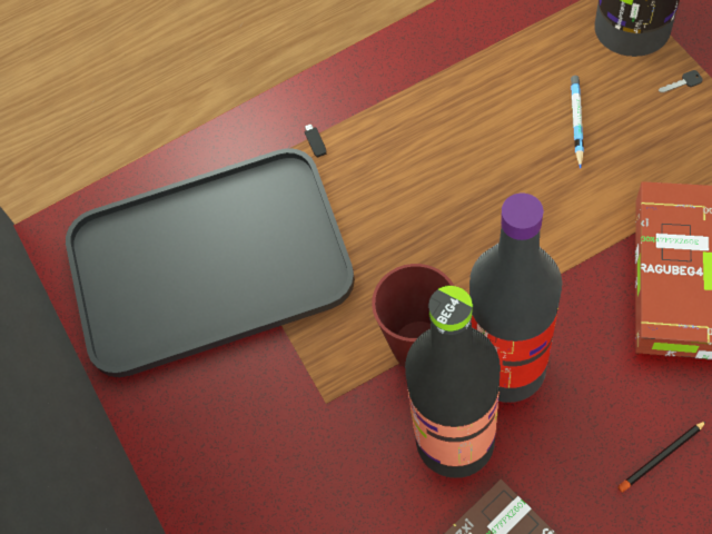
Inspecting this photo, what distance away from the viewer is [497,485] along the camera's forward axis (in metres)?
0.922

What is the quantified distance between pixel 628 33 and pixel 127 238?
60.4cm

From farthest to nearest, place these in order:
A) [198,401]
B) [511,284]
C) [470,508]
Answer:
[198,401] > [470,508] > [511,284]

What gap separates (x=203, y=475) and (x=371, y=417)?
17.3cm

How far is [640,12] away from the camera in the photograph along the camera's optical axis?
1082 mm

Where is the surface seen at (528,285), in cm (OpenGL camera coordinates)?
(13.6, -1.4, -78.1)

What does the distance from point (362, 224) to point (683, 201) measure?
0.334 m

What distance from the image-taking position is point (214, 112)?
218.3 centimetres

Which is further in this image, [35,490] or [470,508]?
[470,508]

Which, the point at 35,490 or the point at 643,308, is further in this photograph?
the point at 643,308

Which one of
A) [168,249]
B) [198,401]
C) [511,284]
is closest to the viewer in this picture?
[511,284]

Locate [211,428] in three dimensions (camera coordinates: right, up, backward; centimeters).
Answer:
(-14.3, -16.1, -98.7)

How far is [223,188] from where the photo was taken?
1114mm

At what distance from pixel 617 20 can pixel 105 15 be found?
1561 mm

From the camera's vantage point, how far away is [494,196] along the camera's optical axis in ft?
3.536

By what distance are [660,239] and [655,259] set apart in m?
0.023

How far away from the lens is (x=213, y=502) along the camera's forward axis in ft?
3.124

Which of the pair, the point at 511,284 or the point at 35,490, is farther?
the point at 511,284

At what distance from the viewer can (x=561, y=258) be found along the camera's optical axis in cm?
103.5

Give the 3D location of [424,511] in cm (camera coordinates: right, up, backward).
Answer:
(6.4, -22.8, -92.8)

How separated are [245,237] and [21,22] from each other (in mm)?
1552

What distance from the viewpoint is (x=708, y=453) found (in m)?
0.927

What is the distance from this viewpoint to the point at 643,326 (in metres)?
0.948
